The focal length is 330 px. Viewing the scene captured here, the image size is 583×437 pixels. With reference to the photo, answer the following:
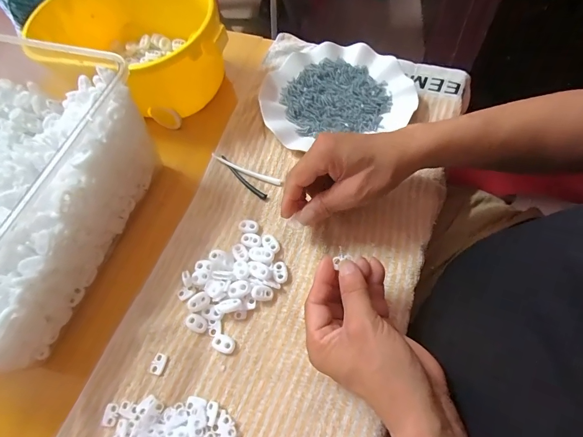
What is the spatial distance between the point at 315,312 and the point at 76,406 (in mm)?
235

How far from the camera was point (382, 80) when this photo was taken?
0.435 metres

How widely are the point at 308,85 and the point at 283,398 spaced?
1.195 feet

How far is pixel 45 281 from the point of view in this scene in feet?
0.957

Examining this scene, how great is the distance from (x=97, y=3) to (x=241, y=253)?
0.412 metres

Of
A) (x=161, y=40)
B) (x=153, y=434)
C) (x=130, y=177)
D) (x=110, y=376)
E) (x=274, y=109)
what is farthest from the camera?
(x=161, y=40)

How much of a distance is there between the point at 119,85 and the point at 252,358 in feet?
0.921

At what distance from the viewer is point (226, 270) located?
340mm

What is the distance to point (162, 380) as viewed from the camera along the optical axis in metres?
0.313

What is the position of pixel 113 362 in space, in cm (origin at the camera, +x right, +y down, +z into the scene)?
(-17.3, 13.9, 32.4)

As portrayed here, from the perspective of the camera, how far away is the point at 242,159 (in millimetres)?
411

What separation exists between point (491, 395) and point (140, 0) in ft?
2.032

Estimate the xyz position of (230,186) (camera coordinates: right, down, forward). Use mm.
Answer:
(-72, -37, 394)

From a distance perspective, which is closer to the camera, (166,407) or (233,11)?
(166,407)

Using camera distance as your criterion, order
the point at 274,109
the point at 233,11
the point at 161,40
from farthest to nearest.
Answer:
the point at 233,11, the point at 161,40, the point at 274,109

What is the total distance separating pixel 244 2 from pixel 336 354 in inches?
59.46

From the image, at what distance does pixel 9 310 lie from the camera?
0.271 m

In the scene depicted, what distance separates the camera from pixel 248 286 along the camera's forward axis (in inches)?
13.02

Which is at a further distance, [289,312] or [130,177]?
[130,177]

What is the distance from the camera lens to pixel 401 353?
0.756ft

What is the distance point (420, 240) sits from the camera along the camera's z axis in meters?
0.346

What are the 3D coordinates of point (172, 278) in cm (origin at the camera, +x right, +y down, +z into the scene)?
(-12.6, 6.3, 35.5)

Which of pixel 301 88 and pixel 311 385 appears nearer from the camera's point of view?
pixel 311 385
